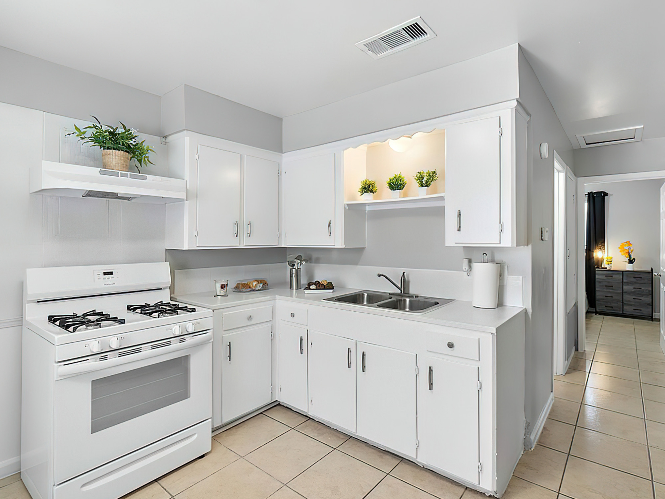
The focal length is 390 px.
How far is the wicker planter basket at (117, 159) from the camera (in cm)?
252.3
